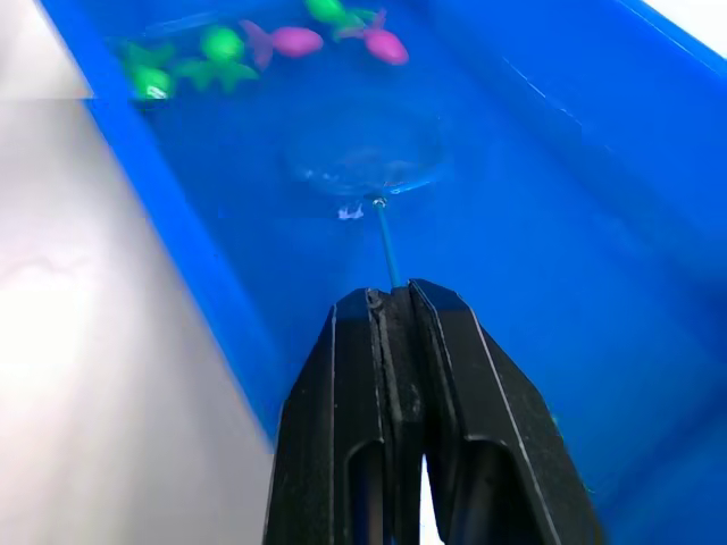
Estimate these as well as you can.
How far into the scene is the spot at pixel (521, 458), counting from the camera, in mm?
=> 56 millimeters
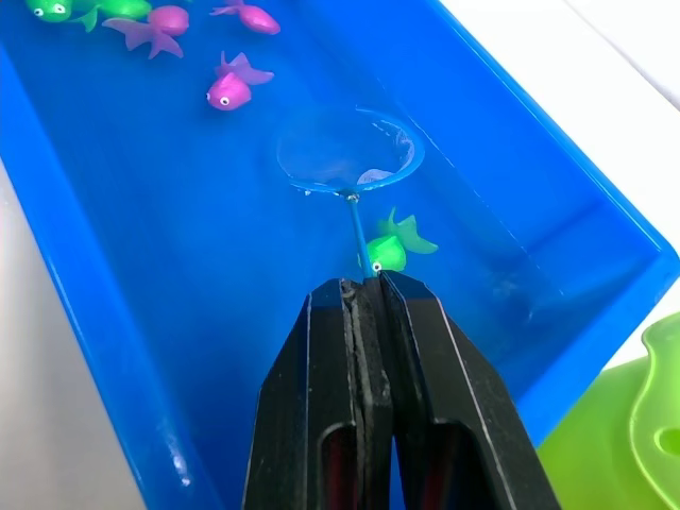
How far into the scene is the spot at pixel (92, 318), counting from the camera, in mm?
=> 88 millimeters
